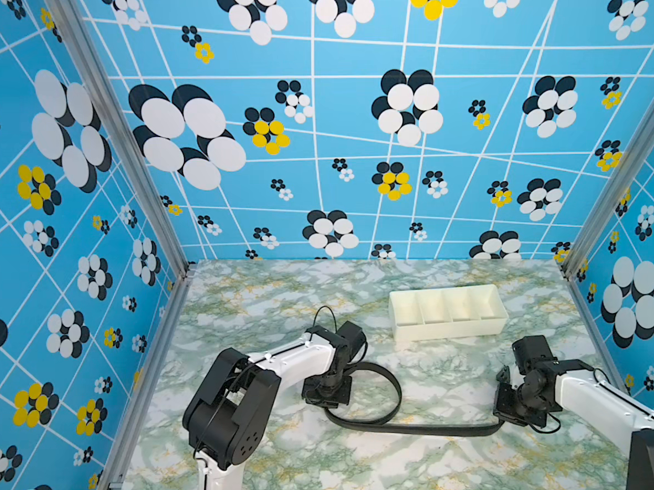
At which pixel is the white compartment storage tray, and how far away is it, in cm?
(454, 311), 111.9 cm
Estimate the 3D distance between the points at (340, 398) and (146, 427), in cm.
45.5
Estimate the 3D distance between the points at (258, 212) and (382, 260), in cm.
39.6
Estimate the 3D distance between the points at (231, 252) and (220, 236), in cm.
6.1
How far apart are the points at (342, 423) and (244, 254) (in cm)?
62.0
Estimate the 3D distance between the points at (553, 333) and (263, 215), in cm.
84.6
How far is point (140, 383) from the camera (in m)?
1.043
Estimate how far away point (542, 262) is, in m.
1.239
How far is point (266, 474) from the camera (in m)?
0.852
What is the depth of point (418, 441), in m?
0.900
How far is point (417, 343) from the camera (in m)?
1.061
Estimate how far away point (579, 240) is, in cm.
117.8
